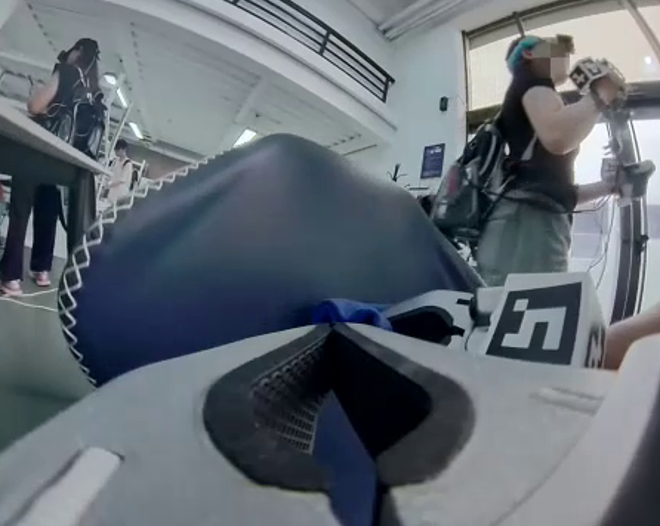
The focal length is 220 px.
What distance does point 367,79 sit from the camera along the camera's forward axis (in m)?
2.759

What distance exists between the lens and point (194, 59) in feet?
6.394

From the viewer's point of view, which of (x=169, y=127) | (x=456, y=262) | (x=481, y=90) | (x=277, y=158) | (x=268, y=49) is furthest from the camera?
(x=169, y=127)

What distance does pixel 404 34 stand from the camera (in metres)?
2.763

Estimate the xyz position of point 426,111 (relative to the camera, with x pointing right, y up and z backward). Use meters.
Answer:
(1.391, 2.094, -2.519)

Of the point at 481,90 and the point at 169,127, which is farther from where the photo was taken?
the point at 169,127

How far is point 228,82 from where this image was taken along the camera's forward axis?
2409mm

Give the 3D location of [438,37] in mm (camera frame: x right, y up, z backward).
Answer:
(1820, 3598, -2257)

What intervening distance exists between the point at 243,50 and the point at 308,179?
2616 mm

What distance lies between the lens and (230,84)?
8.147 ft

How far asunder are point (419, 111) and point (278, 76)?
2049 millimetres

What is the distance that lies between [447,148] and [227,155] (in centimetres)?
291.9

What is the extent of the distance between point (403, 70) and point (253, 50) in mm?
2684

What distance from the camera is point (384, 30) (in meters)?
2.757

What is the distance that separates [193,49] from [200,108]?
1650 millimetres

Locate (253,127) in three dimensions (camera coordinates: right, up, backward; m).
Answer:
(-1.566, 2.652, -3.803)

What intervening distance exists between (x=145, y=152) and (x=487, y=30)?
344.14 inches

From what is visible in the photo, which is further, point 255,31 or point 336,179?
point 255,31

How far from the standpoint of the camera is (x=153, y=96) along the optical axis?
281.4 cm

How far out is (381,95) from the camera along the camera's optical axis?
297.8 cm

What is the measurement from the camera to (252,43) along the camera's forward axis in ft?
5.187

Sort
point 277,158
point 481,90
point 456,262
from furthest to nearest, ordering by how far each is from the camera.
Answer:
point 481,90 → point 456,262 → point 277,158

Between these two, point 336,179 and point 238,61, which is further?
point 238,61
